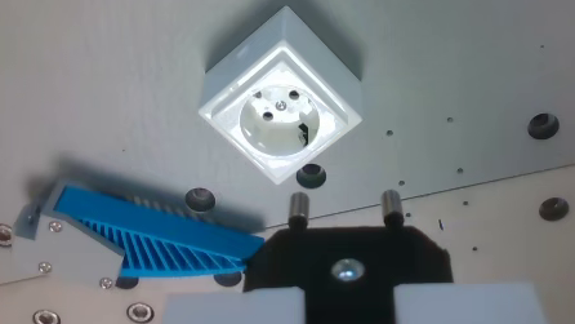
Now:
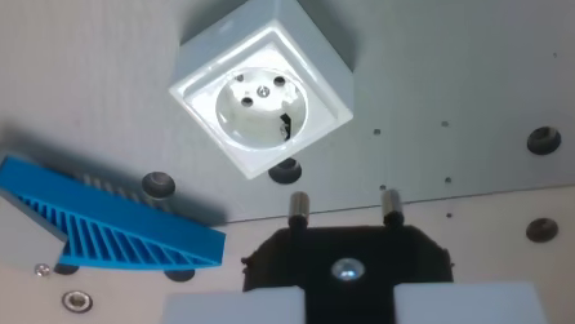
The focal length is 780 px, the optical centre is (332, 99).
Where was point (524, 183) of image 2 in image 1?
[530, 167]
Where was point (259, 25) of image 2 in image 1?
[270, 46]
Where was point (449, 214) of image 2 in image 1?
[465, 202]
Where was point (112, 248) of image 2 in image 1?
[165, 258]
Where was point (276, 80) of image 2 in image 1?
[291, 94]
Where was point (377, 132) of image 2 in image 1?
[389, 133]
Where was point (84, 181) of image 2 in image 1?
[135, 202]
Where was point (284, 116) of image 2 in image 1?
[302, 126]
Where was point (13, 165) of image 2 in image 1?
[72, 193]
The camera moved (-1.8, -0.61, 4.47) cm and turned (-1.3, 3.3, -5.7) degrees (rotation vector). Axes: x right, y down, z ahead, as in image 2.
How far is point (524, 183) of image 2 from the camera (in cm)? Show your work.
Match in image 1: (530, 167)
Lens distortion: small
With the camera's turn undone = (530, 167) rotated by (1.3, -3.3, 5.7) degrees = (476, 165)
Disparity in x = 476 − 524 = -48 px
Pixels from centre = 476 − 332 = 144 px
Depth = (focal length × move right − pixels from centre × move ahead) ÷ disparity = (780 × (-1.8) − 144 × 4.47) ÷ (-48) = (-1404 − 643.68) ÷ (-48) = -2047.68 ÷ (-48) = 42.7 cm
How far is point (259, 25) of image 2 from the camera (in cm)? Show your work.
Match in image 1: (270, 46)
Lens distortion: small
With the camera's turn undone = (270, 46) rotated by (1.3, -3.3, 5.7) degrees = (231, 20)
Disparity in x = 231 − 259 = -28 px
Pixels from centre = 231 − 332 = -101 px
Depth = (focal length × move right − pixels from centre × move ahead) ÷ disparity = (780 × (-1.8) − (-101) × 4.47) ÷ (-28) = (-1404 − (-451.47)) ÷ (-28) = -952.53 ÷ (-28) = 34.0 cm
